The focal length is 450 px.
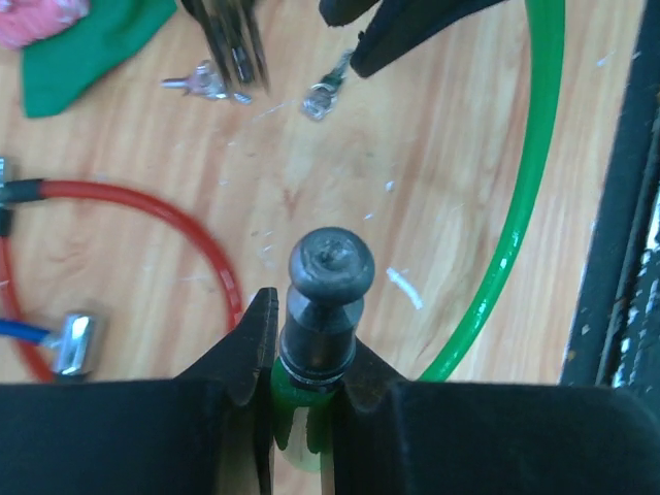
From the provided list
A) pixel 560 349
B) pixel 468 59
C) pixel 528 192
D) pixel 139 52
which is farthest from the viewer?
pixel 139 52

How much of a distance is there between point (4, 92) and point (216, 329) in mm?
263

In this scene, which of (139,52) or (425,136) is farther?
(139,52)

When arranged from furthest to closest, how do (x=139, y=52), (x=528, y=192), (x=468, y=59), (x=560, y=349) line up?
(x=139, y=52) → (x=468, y=59) → (x=560, y=349) → (x=528, y=192)

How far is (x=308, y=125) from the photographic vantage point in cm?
32.3

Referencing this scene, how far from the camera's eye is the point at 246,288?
0.316 meters

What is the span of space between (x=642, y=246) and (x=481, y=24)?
187 millimetres

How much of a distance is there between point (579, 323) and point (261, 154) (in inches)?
9.66

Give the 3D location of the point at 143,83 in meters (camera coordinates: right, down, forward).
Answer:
(-0.144, -0.127, 0.337)

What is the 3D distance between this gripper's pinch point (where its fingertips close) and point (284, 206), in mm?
179

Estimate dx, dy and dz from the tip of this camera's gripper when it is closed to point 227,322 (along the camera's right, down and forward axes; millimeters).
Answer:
(-65, 33, 165)

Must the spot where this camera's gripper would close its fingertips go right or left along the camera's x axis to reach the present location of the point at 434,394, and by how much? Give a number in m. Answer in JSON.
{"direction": "right", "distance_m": 0.016}

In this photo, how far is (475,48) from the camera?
319 mm

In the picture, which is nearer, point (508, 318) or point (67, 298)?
point (508, 318)

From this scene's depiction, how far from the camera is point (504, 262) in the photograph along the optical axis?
281mm

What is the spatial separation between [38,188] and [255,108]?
0.173 metres

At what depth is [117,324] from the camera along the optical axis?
0.321 meters

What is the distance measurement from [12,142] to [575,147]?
42.2 cm

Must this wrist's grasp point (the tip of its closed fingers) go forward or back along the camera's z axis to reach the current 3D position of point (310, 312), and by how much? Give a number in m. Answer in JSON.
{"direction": "back", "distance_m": 0.079}

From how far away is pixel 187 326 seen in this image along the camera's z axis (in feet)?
1.040

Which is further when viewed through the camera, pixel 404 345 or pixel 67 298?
pixel 67 298

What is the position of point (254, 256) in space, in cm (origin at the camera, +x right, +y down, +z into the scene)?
(-5.5, 0.6, 31.8)

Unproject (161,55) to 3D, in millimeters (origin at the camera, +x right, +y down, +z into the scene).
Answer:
(-131, -149, 338)

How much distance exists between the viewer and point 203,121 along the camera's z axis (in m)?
0.330

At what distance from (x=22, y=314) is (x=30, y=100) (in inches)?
6.62

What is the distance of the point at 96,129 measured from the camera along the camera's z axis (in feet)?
1.106

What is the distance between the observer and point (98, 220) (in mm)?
330
